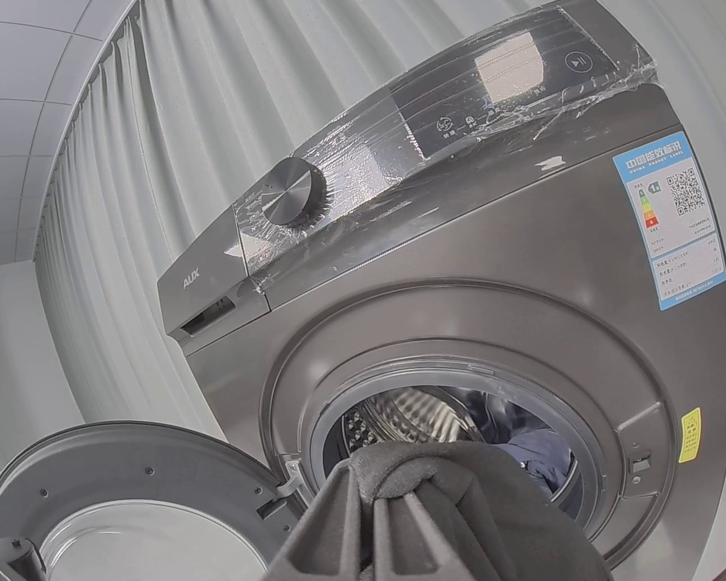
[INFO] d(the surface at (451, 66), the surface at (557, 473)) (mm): 559
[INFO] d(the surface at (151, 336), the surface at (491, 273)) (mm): 1571
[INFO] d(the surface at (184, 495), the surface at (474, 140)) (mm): 425
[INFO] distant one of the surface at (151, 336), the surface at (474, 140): surface at (151, 336)
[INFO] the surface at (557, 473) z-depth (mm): 366
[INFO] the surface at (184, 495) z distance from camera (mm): 241
